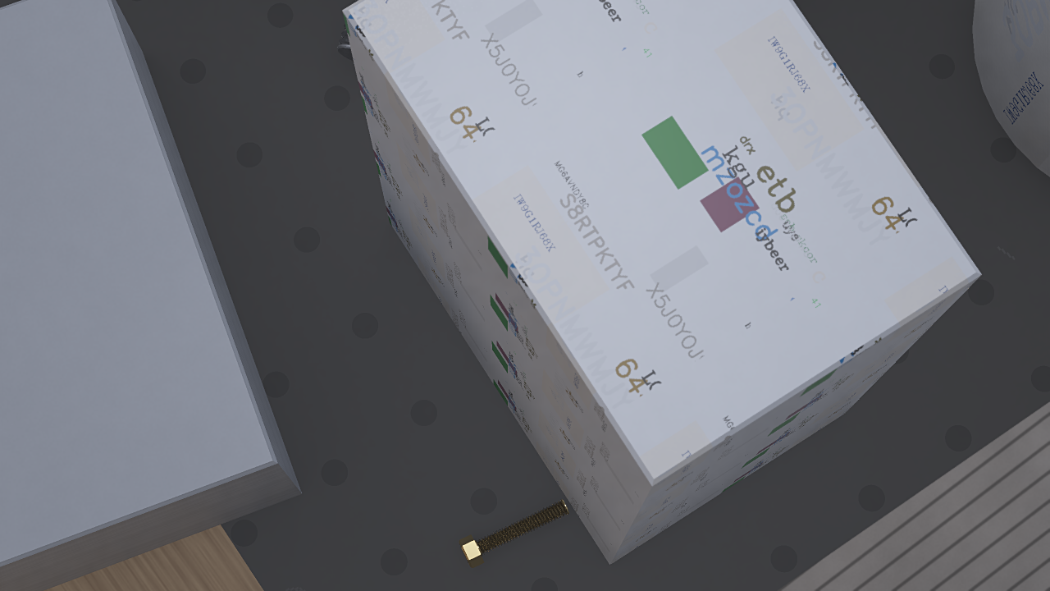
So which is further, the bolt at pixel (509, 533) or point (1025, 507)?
Point (1025, 507)
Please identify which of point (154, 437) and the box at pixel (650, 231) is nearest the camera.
The box at pixel (650, 231)
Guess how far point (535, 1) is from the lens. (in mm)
Approximately 398 mm
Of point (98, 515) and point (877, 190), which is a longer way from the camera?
Point (98, 515)
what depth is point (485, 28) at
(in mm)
Approximately 397 mm
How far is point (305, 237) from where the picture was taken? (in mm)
Approximately 558 mm
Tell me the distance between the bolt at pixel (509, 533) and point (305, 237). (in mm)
Approximately 86 mm
